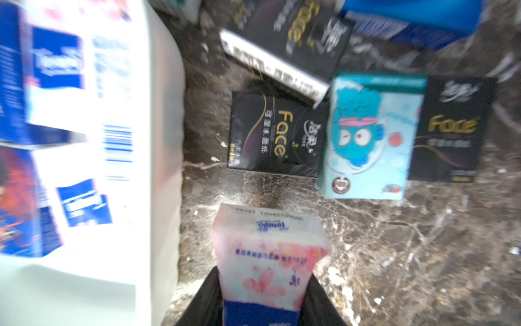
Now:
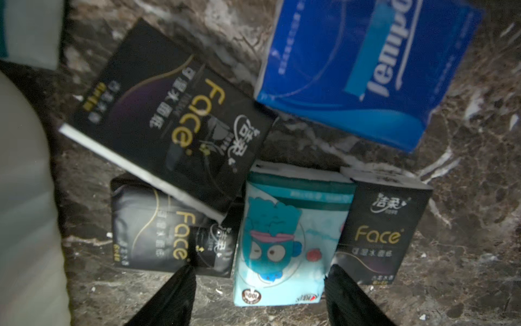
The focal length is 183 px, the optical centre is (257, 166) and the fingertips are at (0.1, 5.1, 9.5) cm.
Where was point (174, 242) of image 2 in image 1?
[276, 139]
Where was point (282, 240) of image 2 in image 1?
[368, 123]
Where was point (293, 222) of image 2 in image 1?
[376, 106]
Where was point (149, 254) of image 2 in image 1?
[256, 151]
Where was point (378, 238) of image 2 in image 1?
[452, 127]
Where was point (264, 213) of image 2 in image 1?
[351, 100]
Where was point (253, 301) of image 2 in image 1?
[342, 191]
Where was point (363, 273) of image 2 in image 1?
[442, 166]
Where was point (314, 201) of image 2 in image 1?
[393, 86]
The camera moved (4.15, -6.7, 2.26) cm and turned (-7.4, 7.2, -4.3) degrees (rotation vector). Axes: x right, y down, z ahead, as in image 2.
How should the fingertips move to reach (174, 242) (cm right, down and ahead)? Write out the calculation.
Match in image 1: (276, 139)
Lens distortion: small
Without the rotation = (276, 139) rotated by (7.4, -7.2, 4.3) degrees = (256, 115)
Shift in y = 115 - 242 = -127 px
Pixels from centre = 115 - 166 = -51 px
Depth = (focal length * move down - pixels from centre * move ahead) / shift = (183 * (-6.7) - (-51) * 2.26) / (-127) = (-1226.1 - (-115.26)) / (-127) = -1110.84 / (-127) = 8.7 cm
Right of the camera: about -3.9 cm
Down from the camera: about 3.4 cm
Offset = (right, down, depth) - fingertips = (-3.9, 3.4, 8.7) - (0.1, 5.1, 9.5) = (-4.0, -1.7, -0.8) cm
Would the fingertips close on that exact spot? maybe
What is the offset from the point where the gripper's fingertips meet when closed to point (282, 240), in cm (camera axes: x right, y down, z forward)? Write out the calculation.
Match in image 1: (368, 123)
Lens distortion: small
Without the rotation = (368, 123) rotated by (7.4, -7.2, 4.3) degrees = (345, 108)
Shift in y = 108 - 240 = -132 px
Pixels from centre = 108 - 166 = -58 px
Depth = (focal length * move down - pixels from centre * move ahead) / shift = (183 * (-6.7) - (-58) * 2.26) / (-132) = (-1226.1 - (-131.08)) / (-132) = -1095.02 / (-132) = 8.3 cm
Right of the camera: about 1.1 cm
Down from the camera: about 3.1 cm
Offset = (right, down, depth) - fingertips = (1.1, 3.1, 8.3) - (0.1, 5.1, 9.5) = (1.0, -2.0, -1.2) cm
Would the fingertips close on that exact spot? no
